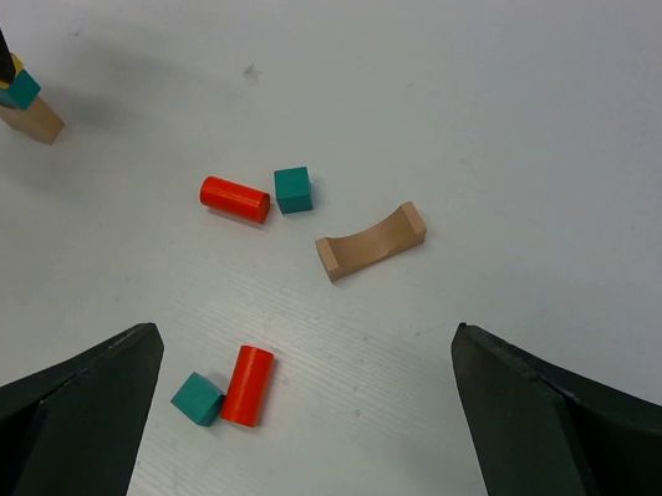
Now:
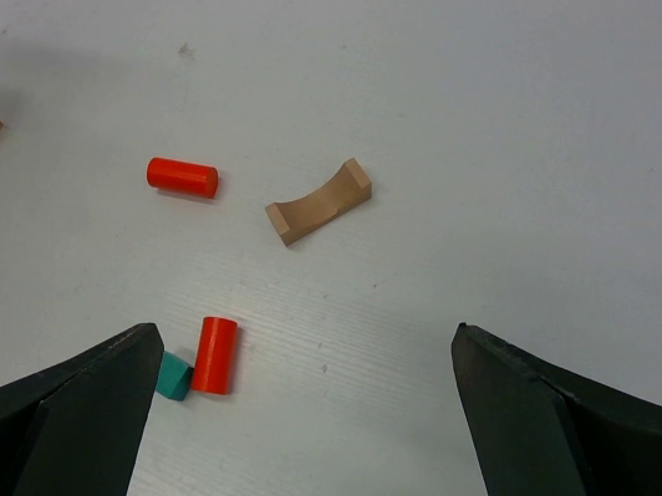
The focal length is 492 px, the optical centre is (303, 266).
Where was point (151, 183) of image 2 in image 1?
[203, 201]
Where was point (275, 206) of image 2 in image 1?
[326, 241]
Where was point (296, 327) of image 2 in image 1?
[333, 366]
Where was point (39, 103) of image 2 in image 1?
[101, 108]
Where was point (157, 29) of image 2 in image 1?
[225, 47]
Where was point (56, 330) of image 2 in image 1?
[92, 336]
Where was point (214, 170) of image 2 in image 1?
[268, 197]
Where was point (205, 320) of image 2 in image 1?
[243, 348]
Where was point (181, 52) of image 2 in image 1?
[246, 73]
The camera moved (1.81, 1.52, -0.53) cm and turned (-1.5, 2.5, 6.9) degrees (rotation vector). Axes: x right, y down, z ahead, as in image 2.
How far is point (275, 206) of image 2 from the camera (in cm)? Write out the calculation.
Same point in image 1: (326, 241)
Lens distortion: small
With the camera's turn undone = (326, 241) rotated by (1.5, -2.5, -6.9) degrees = (301, 227)
Parallax in x = 301 − 275 = 26 px
Pixels from centre = 301 − 303 = -2 px
Depth = (focal length × move right − pixels from centre × move ahead) ÷ parallax = (492 × 1.81 − (-2) × (-0.53)) ÷ 26 = (890.52 − 1.06) ÷ 26 = 889.46 ÷ 26 = 34.2 cm
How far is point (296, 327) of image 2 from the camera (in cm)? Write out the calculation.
Same point in image 1: (333, 366)
Lens distortion: small
With the camera's turn undone = (333, 366) rotated by (1.5, -2.5, -6.9) degrees = (322, 349)
Parallax in x = 322 − 296 = 26 px
Pixels from centre = 322 − 303 = 19 px
Depth = (focal length × move right − pixels from centre × move ahead) ÷ parallax = (492 × 1.81 − 19 × (-0.53)) ÷ 26 = (890.52 − (-10.07)) ÷ 26 = 900.59 ÷ 26 = 34.6 cm
